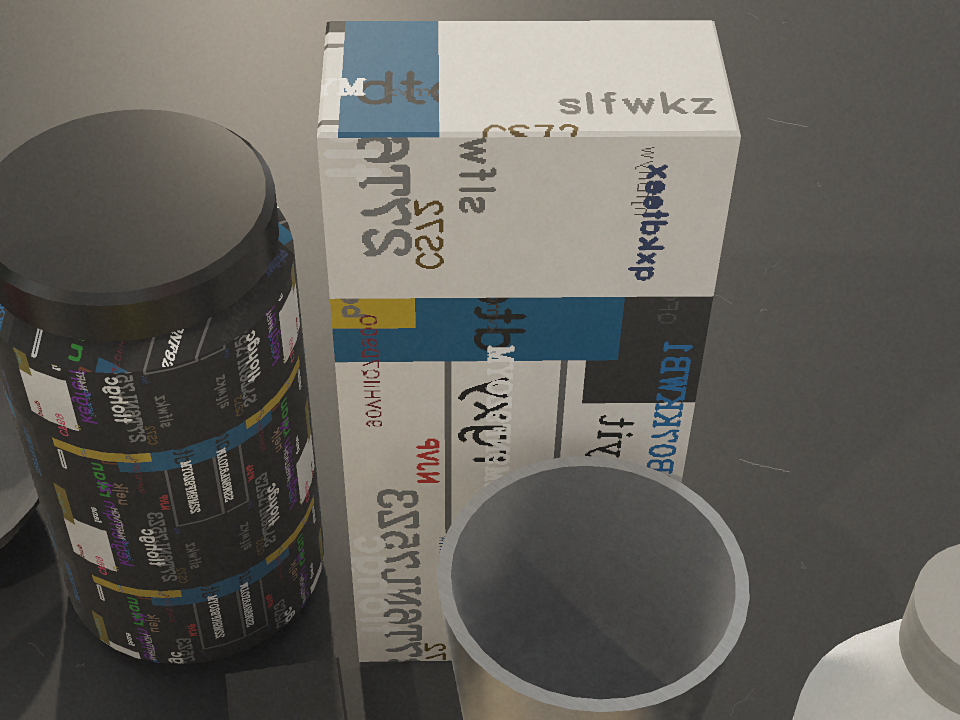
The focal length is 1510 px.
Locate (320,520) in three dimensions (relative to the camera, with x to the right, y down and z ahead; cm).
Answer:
(-4.7, 4.7, 44.0)

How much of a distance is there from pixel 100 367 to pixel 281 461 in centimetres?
6.6

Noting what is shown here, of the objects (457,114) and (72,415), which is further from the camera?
(72,415)

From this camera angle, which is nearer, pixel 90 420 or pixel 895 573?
pixel 90 420

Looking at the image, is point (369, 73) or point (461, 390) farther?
point (461, 390)

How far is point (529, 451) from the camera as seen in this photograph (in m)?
0.367

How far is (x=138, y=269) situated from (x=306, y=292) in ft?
0.678

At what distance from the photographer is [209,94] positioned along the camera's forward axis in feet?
2.038

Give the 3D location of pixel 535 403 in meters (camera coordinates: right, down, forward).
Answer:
(0.013, 0.010, 0.355)

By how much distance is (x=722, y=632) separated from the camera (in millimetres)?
337

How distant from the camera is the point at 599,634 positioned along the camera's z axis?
1.291 ft

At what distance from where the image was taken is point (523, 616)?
1.263ft

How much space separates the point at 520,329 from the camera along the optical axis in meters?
0.337

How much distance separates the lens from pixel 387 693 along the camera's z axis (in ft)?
1.398

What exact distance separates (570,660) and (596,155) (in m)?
0.157

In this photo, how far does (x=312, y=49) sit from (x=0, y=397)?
0.231m

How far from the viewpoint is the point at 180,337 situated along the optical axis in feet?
1.121

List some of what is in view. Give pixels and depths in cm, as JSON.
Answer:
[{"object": "jar", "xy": [161, 380], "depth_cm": 34.3}]
